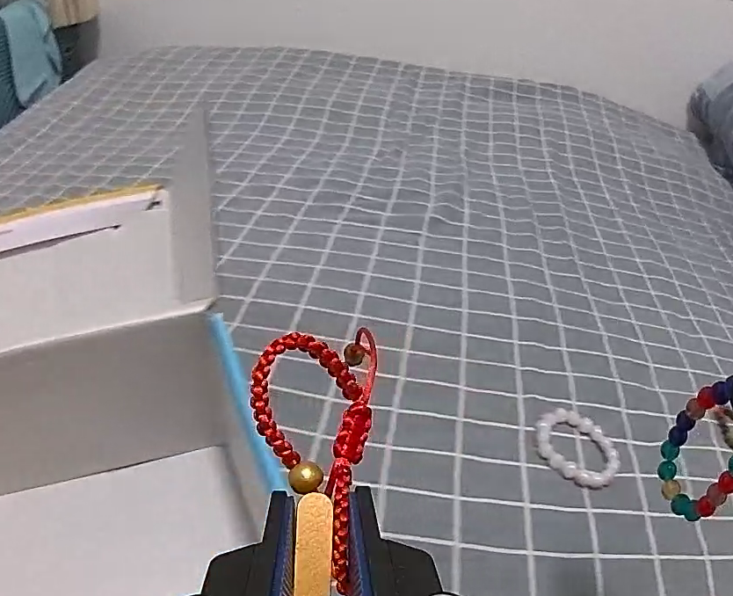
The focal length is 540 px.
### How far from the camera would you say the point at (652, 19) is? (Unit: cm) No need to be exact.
96 cm

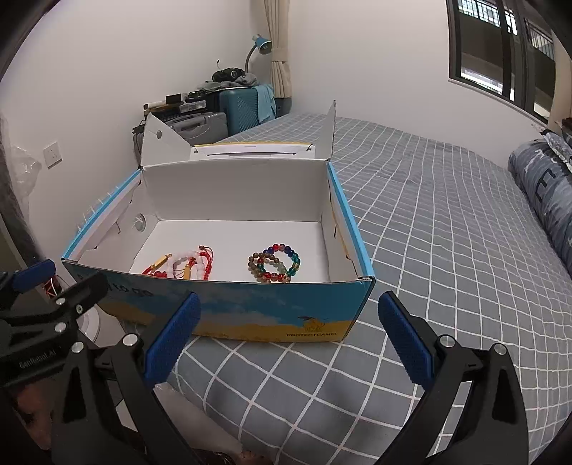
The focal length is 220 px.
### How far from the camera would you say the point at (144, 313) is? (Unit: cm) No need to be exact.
19 cm

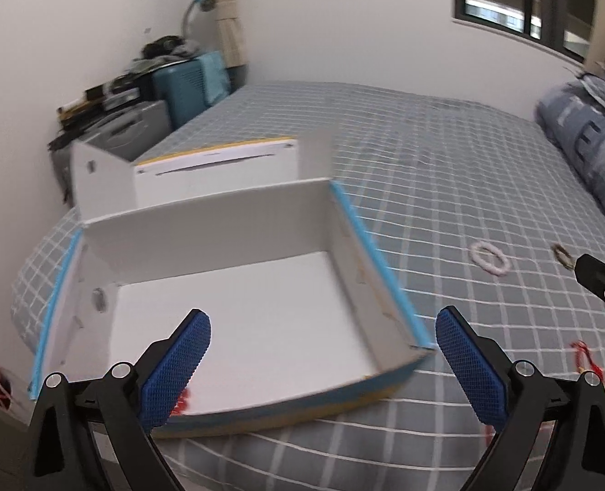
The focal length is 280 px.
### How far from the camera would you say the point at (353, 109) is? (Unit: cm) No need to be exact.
93 cm

